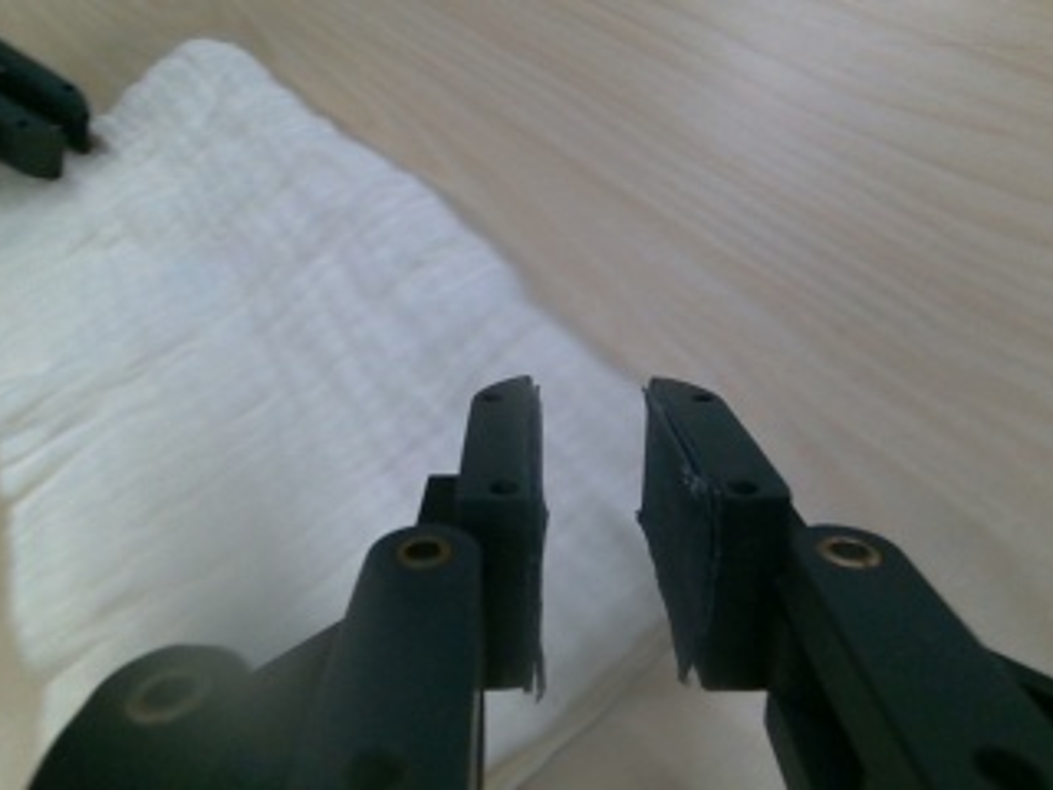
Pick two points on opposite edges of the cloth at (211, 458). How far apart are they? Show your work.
Physical size ≈ 15.6 cm
Opposite edges: (7, 524), (577, 341)
Size in pixels = √((577 - 7)² + (524 - 341)²) = 599 px
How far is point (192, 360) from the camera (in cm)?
20.5
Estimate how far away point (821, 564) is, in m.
0.066
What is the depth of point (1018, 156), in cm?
19.8
